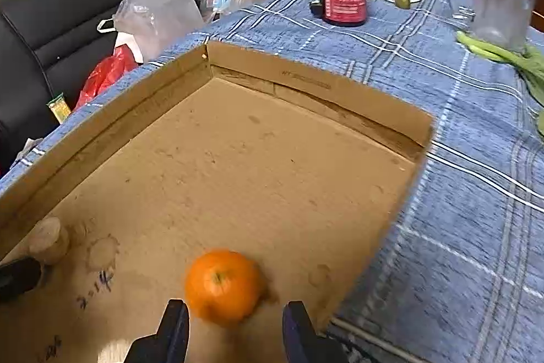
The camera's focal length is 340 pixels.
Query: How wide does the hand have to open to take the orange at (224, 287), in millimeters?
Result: Approximately 36 mm.
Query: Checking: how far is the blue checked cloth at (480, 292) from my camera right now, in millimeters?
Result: Approximately 151 mm.
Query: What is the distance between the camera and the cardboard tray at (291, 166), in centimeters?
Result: Approximately 21.8 cm.
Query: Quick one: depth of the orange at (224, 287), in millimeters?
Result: Approximately 148 mm.
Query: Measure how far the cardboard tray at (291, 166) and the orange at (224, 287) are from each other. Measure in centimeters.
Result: Approximately 10.5 cm.
